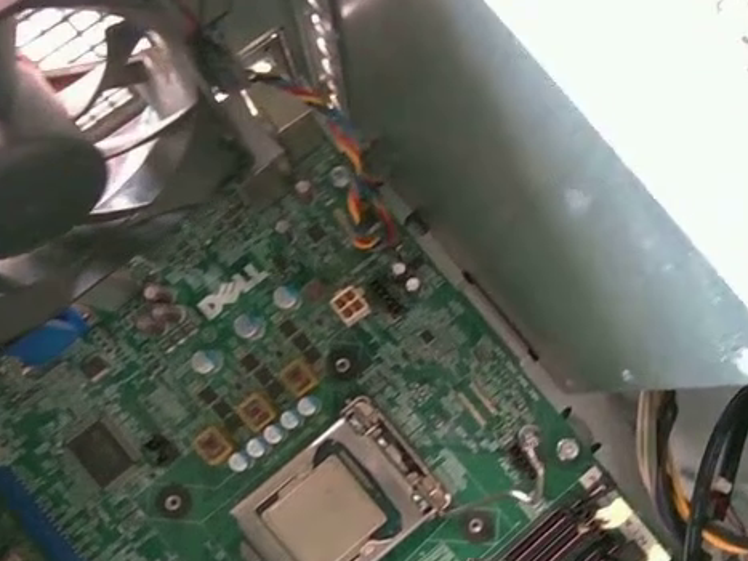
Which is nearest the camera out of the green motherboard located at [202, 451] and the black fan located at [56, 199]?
black fan
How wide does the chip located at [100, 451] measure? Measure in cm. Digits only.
2.0
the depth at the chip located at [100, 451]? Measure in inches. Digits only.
8.6
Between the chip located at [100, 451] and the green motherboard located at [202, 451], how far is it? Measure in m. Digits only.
0.037
